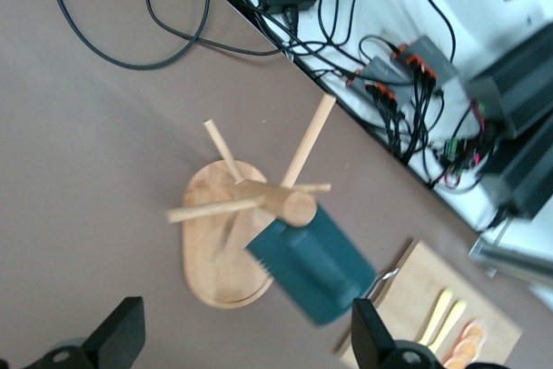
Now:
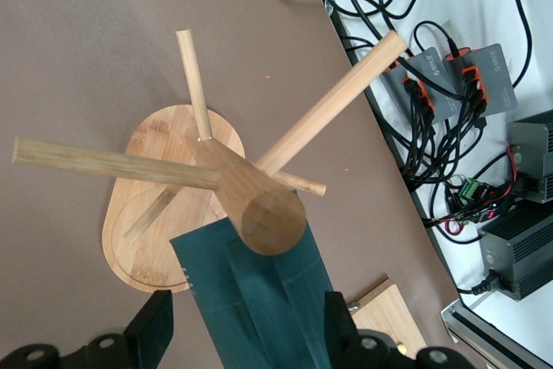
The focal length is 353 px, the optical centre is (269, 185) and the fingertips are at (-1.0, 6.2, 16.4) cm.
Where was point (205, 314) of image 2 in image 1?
[281, 281]
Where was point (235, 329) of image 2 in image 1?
[301, 282]
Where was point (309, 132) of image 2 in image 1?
[307, 149]
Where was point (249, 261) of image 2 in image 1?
[296, 237]
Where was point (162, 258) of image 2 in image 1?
[233, 279]
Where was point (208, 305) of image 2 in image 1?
[283, 274]
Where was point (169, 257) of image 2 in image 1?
[238, 276]
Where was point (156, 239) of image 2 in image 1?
[225, 265]
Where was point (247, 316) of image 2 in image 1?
[306, 271]
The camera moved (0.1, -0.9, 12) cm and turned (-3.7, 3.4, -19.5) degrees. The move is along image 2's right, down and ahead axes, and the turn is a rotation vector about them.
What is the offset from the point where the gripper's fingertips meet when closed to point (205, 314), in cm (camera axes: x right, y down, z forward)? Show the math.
Match in image 1: (281, 281)
Lens distortion: small
With the camera's turn undone = (281, 281) rotated by (3.7, -3.4, 19.5) degrees = (232, 253)
Disparity in y = 253 - 314 = -61 px
Pixels from centre = 253 - 185 = 68 px
Depth = (focal length · move down - pixels from centre · move ahead) / disparity = (353 · (-0.9) - 68 · 12) / (-61) = (-317.7 - 816) / (-61) = -1133.7 / (-61) = 18.6 cm
Right of the camera = (x - centre x) · depth / focal length = (205 - 269) · 18.6 / 353 = -3.4 cm
Down from the camera = (y - centre y) · depth / focal length = (314 - 185) · 18.6 / 353 = 6.8 cm
Offset = (right, down, depth) - fingertips = (-3.4, 6.8, 18.6) - (-1.0, 6.2, 16.4) = (-2.4, 0.6, 2.2) cm
Would the fingertips close on that exact spot? no
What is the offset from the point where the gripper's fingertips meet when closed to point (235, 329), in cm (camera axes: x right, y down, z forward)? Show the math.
Match in image 1: (301, 282)
Lens distortion: small
With the camera's turn undone = (301, 282) rotated by (3.7, -3.4, 19.5) degrees = (250, 260)
Disparity in y = 260 - 329 = -69 px
Pixels from centre = 260 - 185 = 75 px
Depth = (focal length · move down - pixels from centre · move ahead) / disparity = (353 · (-0.9) - 75 · 12) / (-69) = (-317.7 - 900) / (-69) = -1217.7 / (-69) = 17.6 cm
Right of the camera = (x - centre x) · depth / focal length = (235 - 269) · 17.6 / 353 = -1.7 cm
Down from the camera = (y - centre y) · depth / focal length = (329 - 185) · 17.6 / 353 = 7.2 cm
Offset = (right, down, depth) - fingertips = (-1.7, 7.2, 17.6) - (-1.0, 6.2, 16.4) = (-0.7, 1.0, 1.2) cm
Would the fingertips close on that exact spot? maybe
